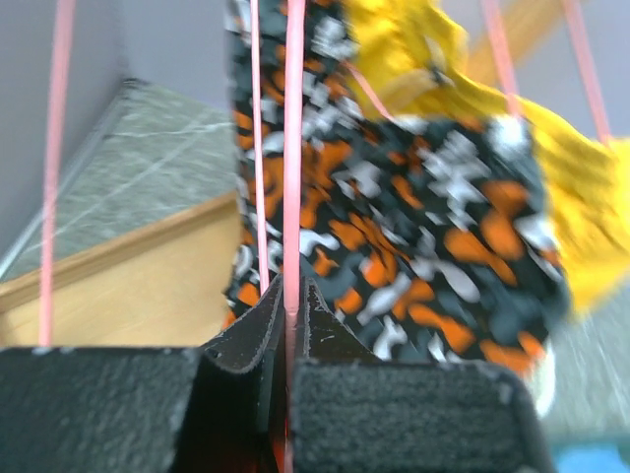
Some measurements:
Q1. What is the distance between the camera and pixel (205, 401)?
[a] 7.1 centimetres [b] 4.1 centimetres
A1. b

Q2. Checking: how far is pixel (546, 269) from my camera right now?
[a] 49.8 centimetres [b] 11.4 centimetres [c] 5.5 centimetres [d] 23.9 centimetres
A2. d

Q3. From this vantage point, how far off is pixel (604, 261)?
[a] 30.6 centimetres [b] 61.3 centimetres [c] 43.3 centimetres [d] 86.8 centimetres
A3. a

